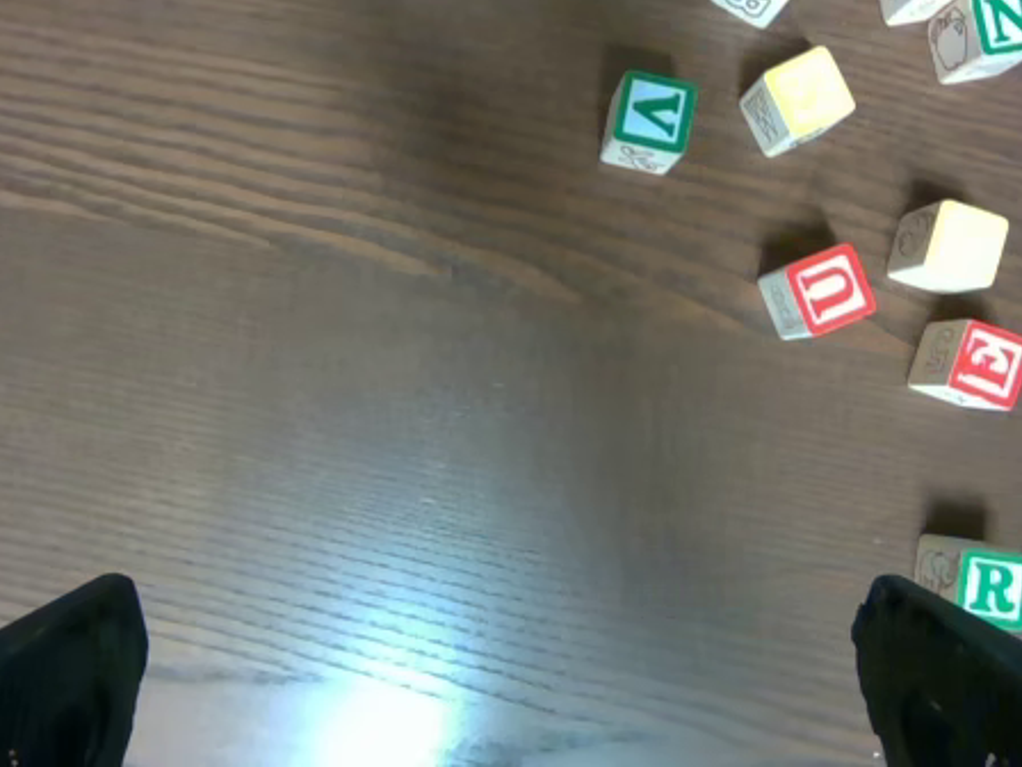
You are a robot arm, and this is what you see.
I'm about to grab the yellow block located at (804,81). How wide is it? Roughly is fine. Use a full sentence. In reality, the yellow block located at (804,81) is 3 cm wide.
How far away does the yellow block located at (804,81) sit from the point where this was shot? Roughly is fine. Use a full sentence. Along the camera's viewing axis, the yellow block located at (804,81) is 30 cm out.
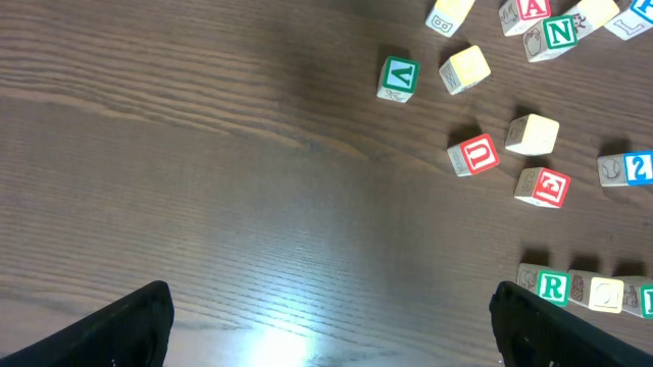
How far away does the yellow block located at (467,60) sit from the point where this was shot? Roughly is fine. Use a full sentence. Along the camera's viewing axis, the yellow block located at (467,60) is 30 cm out.
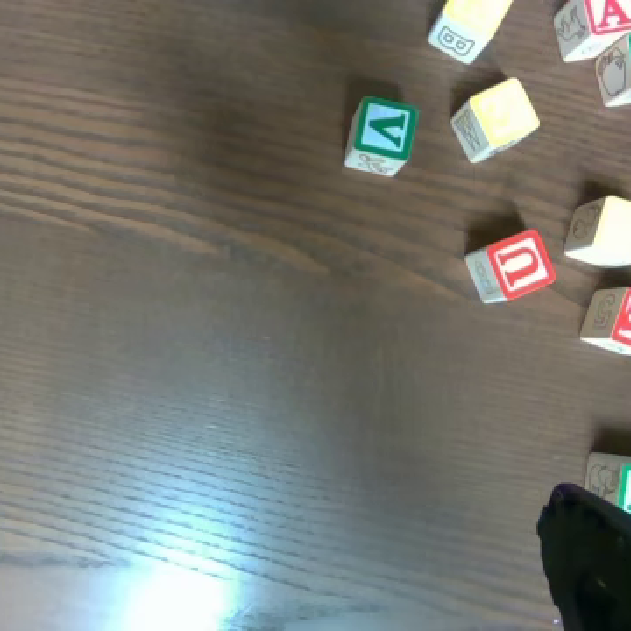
How far away does the yellow block located at (500,104) sit from the point where this was shot? Roughly is fine. Use a full sentence. Along the camera's viewing axis, the yellow block located at (500,104) is 30 cm out.
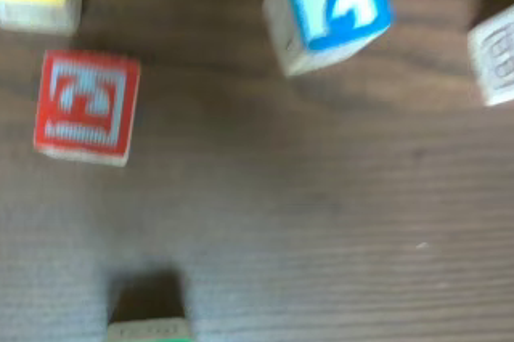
How far away does the red block located at (90,81) sit from the point where this was shot? Roughly is fine. Use a full sentence. Along the camera's viewing axis, the red block located at (90,81) is 16 cm out.
